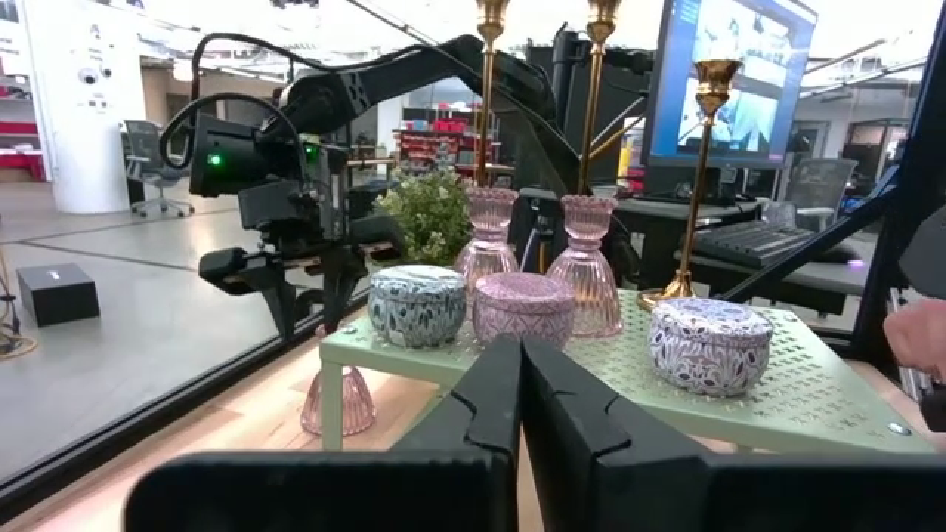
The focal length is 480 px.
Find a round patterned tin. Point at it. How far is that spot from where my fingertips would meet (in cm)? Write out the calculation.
Where the fingertips would meet: pixel (521, 354), depth ≈ 11.0 cm
Round patterned tin: pixel (419, 293), depth ≈ 31.1 cm
Forward = object depth − fingertip depth = 31.1 − 11.0 = 20.1 cm
Right of the fingertips ≈ -4.8 cm
Down from the fingertips ≈ -0.5 cm
Distance = √(forward² + right² + down²) = √(20.1² + (-4.8)² + (-0.5)²) = 20.7 cm
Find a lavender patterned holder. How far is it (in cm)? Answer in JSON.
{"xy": [711, 334], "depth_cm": 27.4}
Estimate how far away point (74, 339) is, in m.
2.434
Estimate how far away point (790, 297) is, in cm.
83.0
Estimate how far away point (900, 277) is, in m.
0.611
